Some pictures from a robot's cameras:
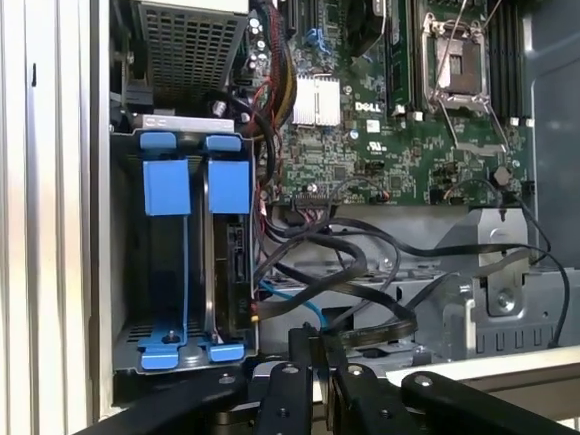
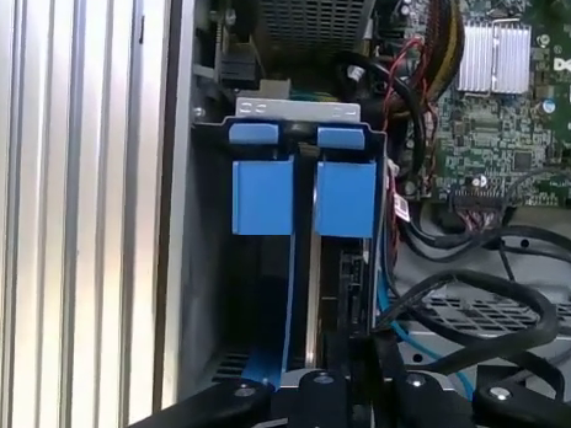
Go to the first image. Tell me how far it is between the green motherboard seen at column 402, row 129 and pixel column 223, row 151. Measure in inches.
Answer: 9.5 inches
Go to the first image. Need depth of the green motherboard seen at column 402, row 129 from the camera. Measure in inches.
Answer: 15.2 inches
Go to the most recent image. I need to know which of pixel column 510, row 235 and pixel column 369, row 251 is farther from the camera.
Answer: pixel column 510, row 235
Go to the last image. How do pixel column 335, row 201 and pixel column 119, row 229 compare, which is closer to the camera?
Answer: pixel column 335, row 201
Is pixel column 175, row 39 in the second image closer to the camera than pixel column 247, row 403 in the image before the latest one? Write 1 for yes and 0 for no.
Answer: 0
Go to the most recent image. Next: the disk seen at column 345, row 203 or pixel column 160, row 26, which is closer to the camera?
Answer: the disk seen at column 345, row 203
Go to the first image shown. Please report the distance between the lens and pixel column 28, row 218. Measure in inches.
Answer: 12.1 inches
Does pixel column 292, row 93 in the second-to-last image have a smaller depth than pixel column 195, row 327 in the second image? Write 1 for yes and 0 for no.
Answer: 0
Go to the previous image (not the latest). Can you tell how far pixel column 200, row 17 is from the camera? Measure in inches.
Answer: 7.7 inches
